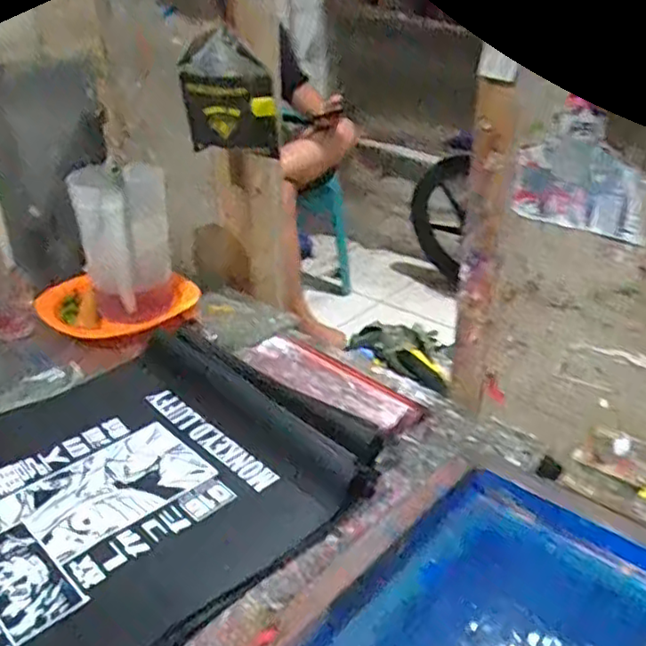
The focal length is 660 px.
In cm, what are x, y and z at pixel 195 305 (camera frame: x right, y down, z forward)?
(-19.6, -2.7, 100.8)

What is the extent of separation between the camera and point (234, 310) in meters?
1.010

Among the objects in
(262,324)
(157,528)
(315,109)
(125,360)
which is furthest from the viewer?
(315,109)

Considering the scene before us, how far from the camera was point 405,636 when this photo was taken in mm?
527

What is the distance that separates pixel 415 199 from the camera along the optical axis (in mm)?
2525

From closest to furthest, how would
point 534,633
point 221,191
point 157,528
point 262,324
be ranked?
point 534,633 → point 157,528 → point 262,324 → point 221,191

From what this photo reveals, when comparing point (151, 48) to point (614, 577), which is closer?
point (614, 577)

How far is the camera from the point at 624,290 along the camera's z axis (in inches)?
28.00

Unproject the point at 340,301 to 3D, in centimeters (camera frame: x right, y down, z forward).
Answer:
(6.7, -8.4, 253.2)

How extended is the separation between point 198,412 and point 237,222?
46.3cm

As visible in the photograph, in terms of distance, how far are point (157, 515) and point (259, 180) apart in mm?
619

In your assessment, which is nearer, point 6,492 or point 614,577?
point 614,577

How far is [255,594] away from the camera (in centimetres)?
58.6

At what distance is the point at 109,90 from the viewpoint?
1111 millimetres

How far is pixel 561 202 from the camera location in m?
0.721

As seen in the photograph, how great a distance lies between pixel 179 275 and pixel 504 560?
693 mm

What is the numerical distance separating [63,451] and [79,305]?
1.181 feet

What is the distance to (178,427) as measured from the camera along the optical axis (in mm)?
772

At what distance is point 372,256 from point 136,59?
164.1 centimetres

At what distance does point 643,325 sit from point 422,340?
0.620 m

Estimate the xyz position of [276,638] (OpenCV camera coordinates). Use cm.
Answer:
(-3.6, 24.1, 50.1)

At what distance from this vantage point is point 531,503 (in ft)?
2.104

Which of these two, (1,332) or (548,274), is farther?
(1,332)
